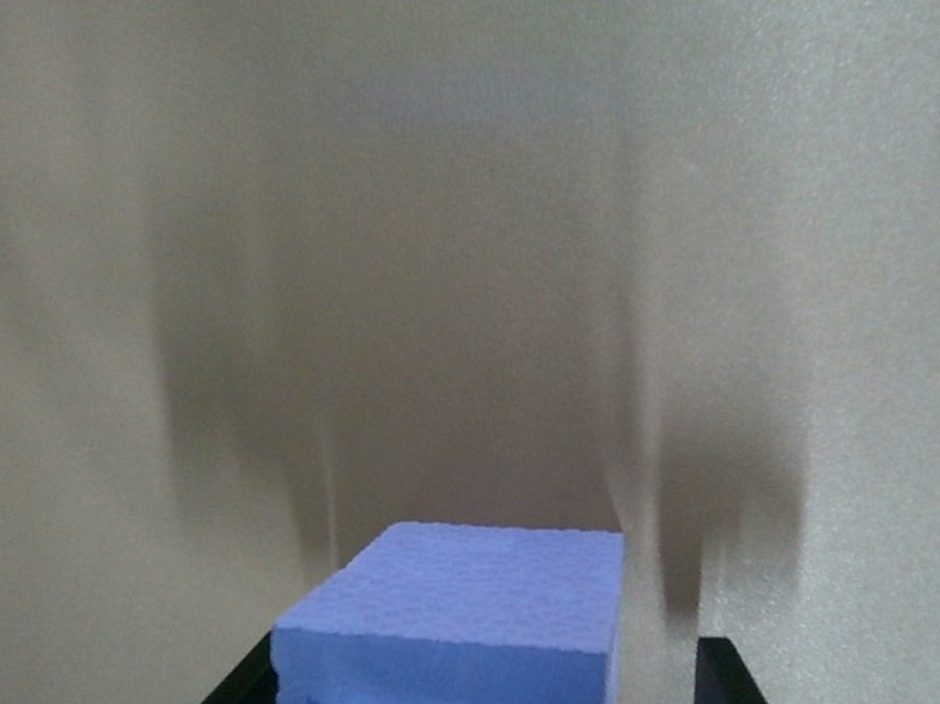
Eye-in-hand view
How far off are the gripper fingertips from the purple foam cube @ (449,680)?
5.7cm
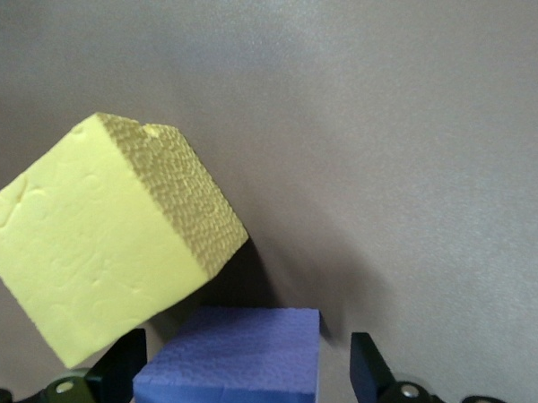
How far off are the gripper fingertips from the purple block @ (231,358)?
4.4cm
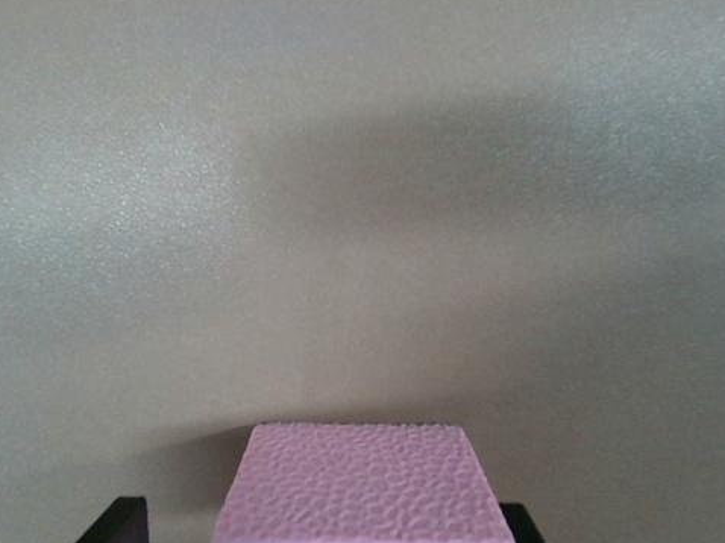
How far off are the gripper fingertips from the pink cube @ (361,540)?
5.3cm
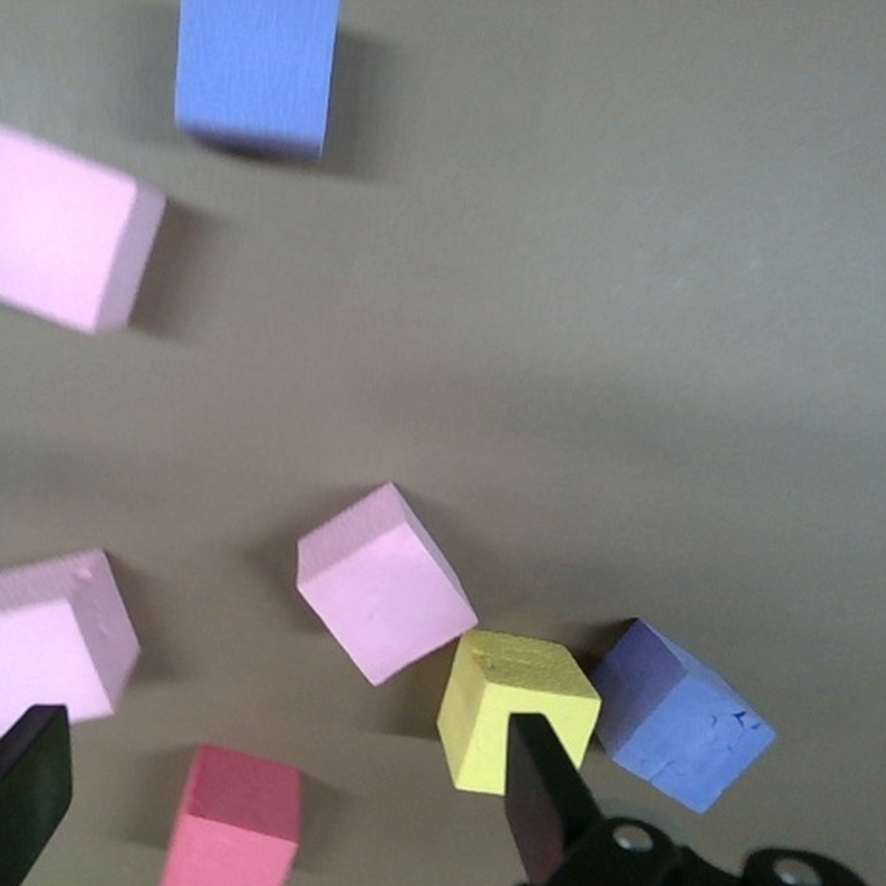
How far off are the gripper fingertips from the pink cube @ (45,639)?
21.8cm
